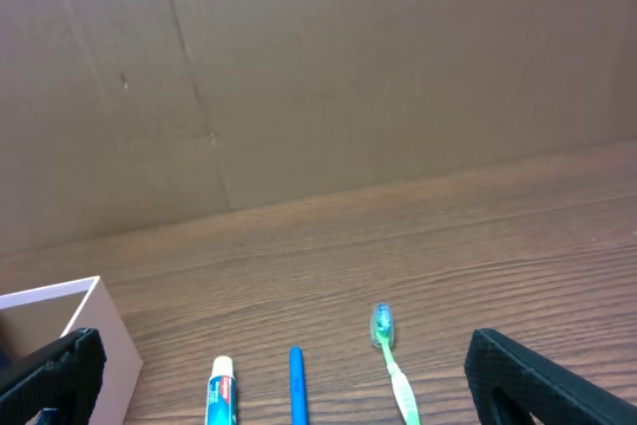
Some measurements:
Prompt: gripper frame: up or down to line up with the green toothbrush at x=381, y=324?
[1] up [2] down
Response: 2

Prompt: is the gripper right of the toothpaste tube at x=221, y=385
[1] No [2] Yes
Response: 2

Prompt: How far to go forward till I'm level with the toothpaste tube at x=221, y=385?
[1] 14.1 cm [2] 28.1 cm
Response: 1

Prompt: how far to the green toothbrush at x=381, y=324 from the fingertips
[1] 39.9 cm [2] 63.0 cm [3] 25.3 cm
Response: 3

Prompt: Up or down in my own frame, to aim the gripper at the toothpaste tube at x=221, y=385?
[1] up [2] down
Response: 2

